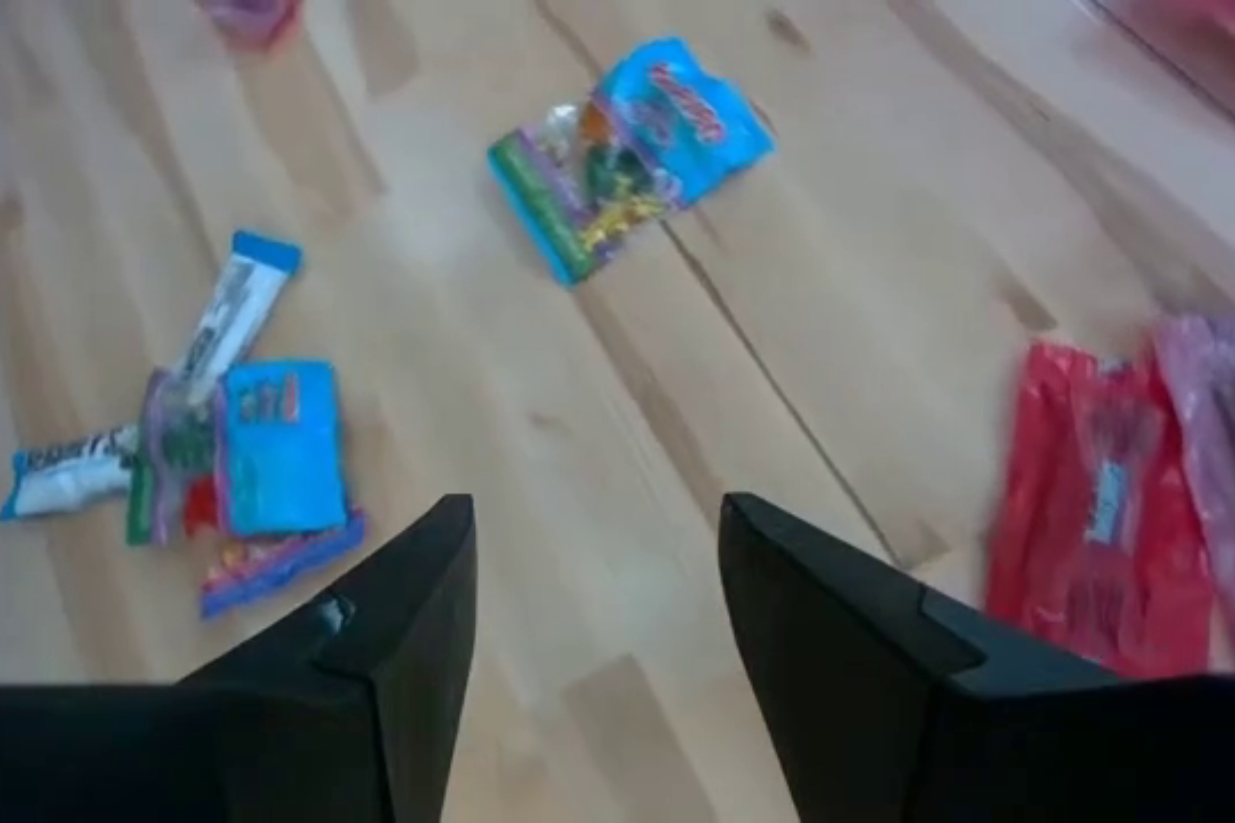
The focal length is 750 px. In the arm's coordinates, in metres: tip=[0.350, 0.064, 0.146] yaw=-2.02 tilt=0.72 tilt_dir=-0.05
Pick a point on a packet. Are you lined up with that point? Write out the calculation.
Packet: pixel (630, 152)
Going straight down, the gripper lands at: (729, 592)
Gap right in the image ~ -0.025 m
Gap up in the image ~ 0.165 m
Image right, in the arm's axes = (cos(yaw), sin(yaw)) = (cos(-2.02), sin(-2.02)) = (-0.434, -0.901)
Image up, in the arm's axes = (-sin(yaw), cos(yaw)) = (0.901, -0.434)
Move = gap right * image right + gap up * image up = -0.025 * (-0.434, -0.901) + 0.165 * (0.901, -0.434) = (0.160, -0.049) m
New position = tip + move = (0.350, 0.064) + (0.160, -0.049) = (0.510, 0.015) m
Length of the move = sqrt(0.160**2 + (-0.049)**2) = 0.167 m
Lined up (within 0.02 m)? 0.167 >= 0.02, so no
